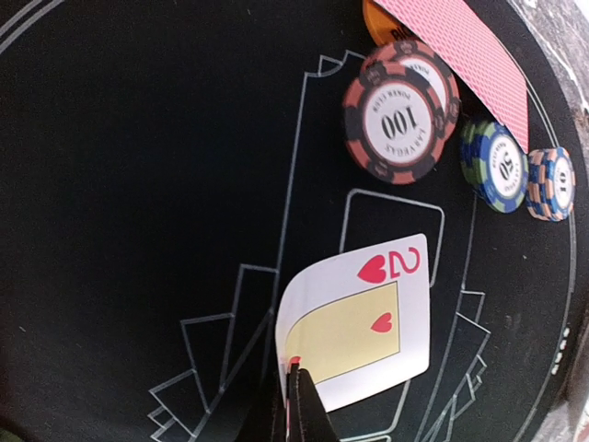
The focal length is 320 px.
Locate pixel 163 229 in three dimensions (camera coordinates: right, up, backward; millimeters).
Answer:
(-36, -2, -87)

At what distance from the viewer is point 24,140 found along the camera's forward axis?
0.07 metres

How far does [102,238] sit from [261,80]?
2.70 inches

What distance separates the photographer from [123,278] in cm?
8.4

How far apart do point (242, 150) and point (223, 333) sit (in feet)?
0.19

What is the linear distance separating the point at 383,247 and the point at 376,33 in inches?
3.14

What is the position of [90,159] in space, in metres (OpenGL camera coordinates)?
(-0.057, 0.018, -0.079)

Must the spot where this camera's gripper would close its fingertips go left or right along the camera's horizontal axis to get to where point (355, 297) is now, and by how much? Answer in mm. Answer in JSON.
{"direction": "right", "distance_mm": 24}

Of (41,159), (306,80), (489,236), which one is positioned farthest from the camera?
(489,236)

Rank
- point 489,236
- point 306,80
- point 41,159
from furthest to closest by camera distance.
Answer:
point 489,236 → point 306,80 → point 41,159

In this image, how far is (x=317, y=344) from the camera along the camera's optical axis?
103 millimetres

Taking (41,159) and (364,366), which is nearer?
(41,159)

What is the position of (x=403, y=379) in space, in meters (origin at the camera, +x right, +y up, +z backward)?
(0.050, -0.068, -0.118)

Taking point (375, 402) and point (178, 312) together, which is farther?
point (375, 402)

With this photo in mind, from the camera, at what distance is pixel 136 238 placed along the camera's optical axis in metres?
0.09

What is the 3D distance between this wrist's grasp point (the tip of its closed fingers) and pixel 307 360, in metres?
0.01

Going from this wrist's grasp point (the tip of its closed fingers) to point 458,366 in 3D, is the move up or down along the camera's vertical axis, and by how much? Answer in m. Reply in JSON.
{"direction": "down", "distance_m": 0.019}

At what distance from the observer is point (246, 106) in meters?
0.09

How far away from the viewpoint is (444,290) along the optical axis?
0.12 m

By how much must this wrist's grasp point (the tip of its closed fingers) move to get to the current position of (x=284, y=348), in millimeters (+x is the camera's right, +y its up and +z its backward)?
(-1, 10, -6)

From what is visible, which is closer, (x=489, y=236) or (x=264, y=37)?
(x=264, y=37)

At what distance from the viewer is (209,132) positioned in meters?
0.09

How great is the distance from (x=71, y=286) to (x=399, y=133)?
11.3 centimetres

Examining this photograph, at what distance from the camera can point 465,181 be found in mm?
120

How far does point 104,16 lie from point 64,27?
14mm

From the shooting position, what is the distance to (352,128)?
90mm
